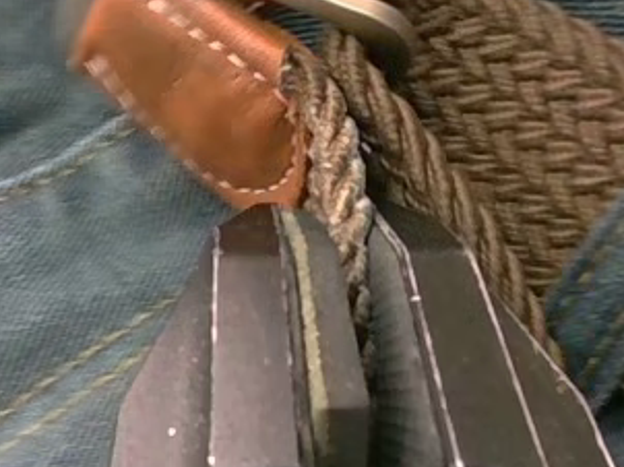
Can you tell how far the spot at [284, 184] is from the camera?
0.094 m
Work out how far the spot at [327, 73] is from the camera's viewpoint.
0.089 m
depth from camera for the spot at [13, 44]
0.136 m
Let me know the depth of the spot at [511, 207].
0.094 m
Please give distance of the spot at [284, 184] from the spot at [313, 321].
0.030 m
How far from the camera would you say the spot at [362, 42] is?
0.094 m
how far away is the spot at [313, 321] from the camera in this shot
0.067 m
